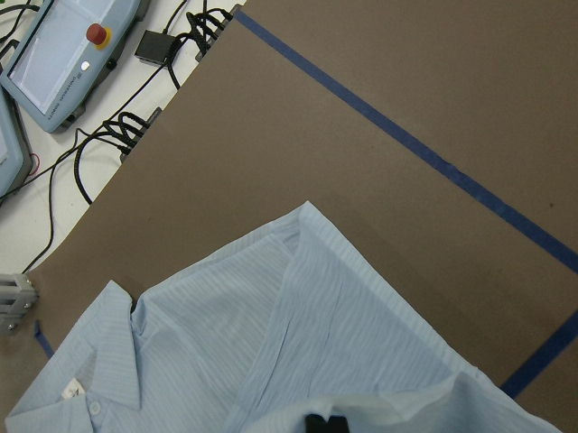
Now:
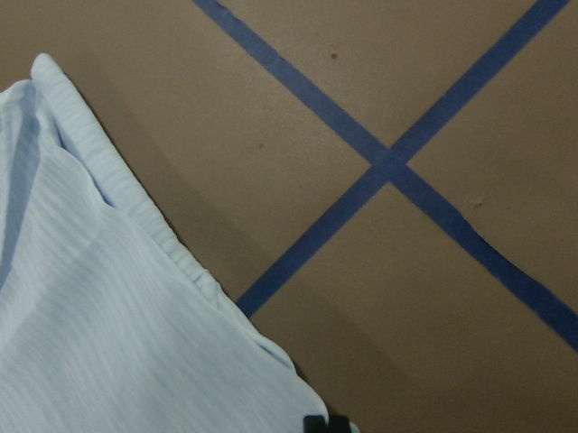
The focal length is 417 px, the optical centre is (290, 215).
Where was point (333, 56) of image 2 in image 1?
[550, 204]
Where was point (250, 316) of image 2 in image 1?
[513, 397]
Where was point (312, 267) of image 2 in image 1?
[559, 362]
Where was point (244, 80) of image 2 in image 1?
[476, 220]
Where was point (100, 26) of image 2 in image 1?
[341, 174]
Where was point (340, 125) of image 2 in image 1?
[564, 257]
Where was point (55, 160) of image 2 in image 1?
[329, 278]
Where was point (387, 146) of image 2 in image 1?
out of view
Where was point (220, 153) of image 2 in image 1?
[466, 275]
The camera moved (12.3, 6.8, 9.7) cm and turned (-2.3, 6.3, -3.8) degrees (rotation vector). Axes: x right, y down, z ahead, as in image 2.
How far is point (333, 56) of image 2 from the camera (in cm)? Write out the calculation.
In image 1: (550, 204)
Lens distortion: small
Without the rotation = (550, 204) rotated by (2.3, -6.3, 3.8) degrees = (491, 203)
Parallax in x = 491 - 333 = 158 px
Pixels from centre = 491 - 290 = 201 px
Depth = (focal length · move right - pixels from centre · move ahead) / parallax = (417 · 12.3 - 201 · 9.7) / 158 = (5129.1 - 1949.7) / 158 = 3179.4 / 158 = 20.1 cm
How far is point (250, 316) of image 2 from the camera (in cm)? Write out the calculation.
In image 1: (513, 397)
Lens distortion: small
Without the rotation = (513, 397) rotated by (2.3, -6.3, 3.8) degrees = (443, 381)
Parallax in x = 443 - 250 = 193 px
Pixels from centre = 443 - 290 = 153 px
Depth = (focal length · move right - pixels from centre · move ahead) / parallax = (417 · 12.3 - 153 · 9.7) / 193 = (5129.1 - 1484.1) / 193 = 3645 / 193 = 18.9 cm
